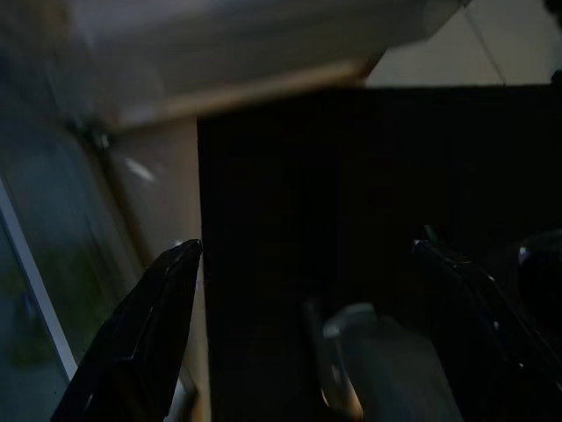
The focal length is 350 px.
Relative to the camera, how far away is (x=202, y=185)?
2.121ft

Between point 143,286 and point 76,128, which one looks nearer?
point 143,286

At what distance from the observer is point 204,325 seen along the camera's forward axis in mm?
618

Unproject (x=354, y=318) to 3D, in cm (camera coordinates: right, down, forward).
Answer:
(7.7, 10.8, 37.5)

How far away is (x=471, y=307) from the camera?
79mm

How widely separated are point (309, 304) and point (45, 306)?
1.328ft

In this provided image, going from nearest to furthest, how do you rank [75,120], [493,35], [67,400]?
[67,400] → [75,120] → [493,35]

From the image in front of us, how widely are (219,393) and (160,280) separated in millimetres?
589

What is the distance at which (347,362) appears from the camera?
341mm

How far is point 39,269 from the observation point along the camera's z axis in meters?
0.378

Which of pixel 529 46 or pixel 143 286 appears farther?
pixel 529 46

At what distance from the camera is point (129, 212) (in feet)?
2.061

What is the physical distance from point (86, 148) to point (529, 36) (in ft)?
3.187

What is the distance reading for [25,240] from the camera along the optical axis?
1.232 feet

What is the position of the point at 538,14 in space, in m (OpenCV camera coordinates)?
(0.600, -0.473, 0.818)

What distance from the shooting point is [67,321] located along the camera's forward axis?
1.257 ft

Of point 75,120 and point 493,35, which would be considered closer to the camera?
point 75,120

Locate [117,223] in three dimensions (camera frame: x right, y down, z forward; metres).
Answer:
(-0.275, 0.012, 0.591)

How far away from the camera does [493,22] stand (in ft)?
2.620

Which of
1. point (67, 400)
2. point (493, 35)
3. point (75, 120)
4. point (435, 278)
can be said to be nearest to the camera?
point (67, 400)

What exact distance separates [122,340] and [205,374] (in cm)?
59.3

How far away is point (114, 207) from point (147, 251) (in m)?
0.094

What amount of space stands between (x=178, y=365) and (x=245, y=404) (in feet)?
1.912
